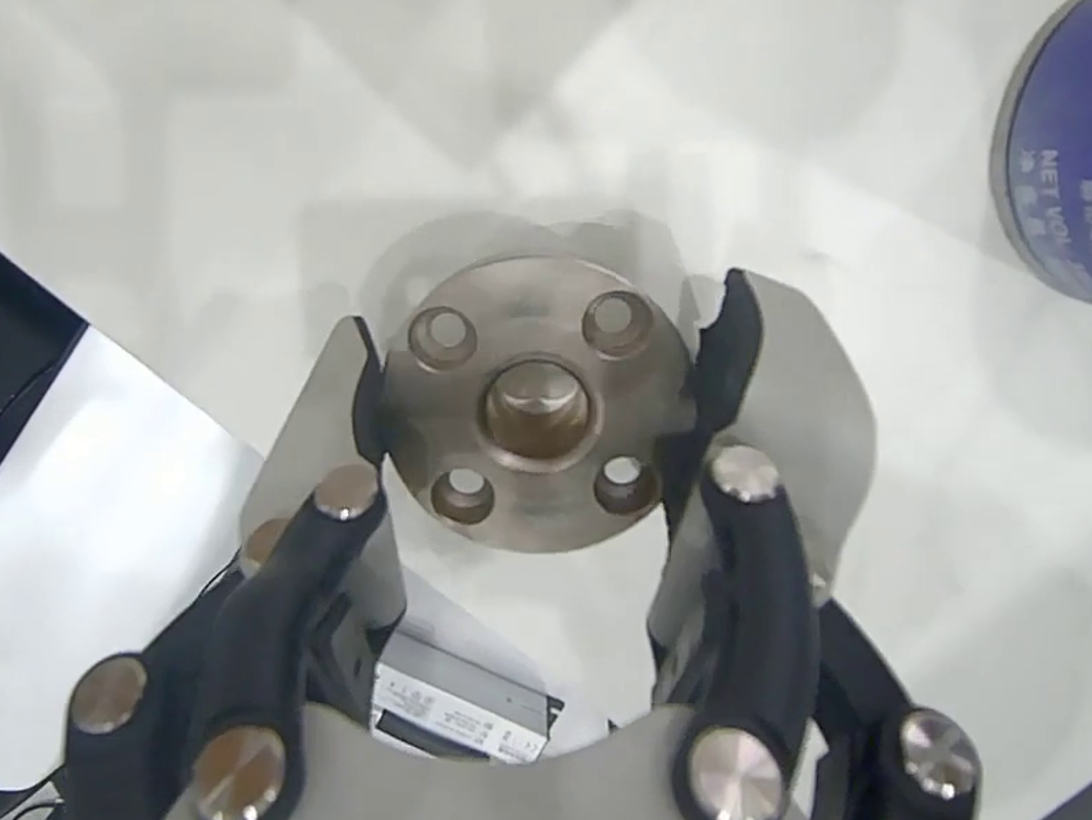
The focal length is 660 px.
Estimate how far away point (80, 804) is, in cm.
6.5
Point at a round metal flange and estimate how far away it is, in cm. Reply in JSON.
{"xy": [535, 412], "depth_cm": 11.3}
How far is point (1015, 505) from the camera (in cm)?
13.7
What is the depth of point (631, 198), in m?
0.127
